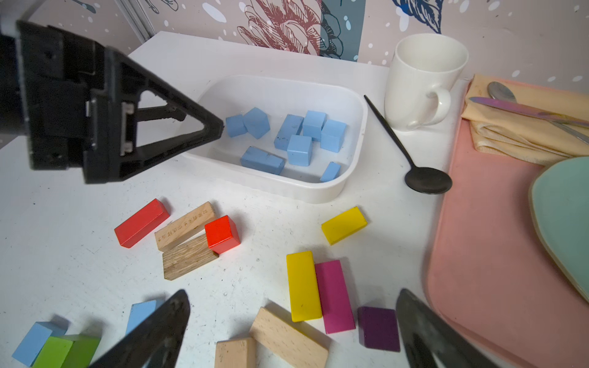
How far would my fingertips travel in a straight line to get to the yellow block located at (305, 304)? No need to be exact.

5 inches

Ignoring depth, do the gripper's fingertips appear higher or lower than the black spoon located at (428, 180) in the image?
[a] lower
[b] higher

a

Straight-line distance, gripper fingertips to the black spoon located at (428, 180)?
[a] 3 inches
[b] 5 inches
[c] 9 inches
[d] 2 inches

c

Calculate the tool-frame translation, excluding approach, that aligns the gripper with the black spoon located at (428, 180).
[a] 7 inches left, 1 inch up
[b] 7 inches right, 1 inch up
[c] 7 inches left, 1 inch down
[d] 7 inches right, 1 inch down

d

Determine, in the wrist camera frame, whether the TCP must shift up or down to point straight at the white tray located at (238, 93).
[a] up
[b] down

a

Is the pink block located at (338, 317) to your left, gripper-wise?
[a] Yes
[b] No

b

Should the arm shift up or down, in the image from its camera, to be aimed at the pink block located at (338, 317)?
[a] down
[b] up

a

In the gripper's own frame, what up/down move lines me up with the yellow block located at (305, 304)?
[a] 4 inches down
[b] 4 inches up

a

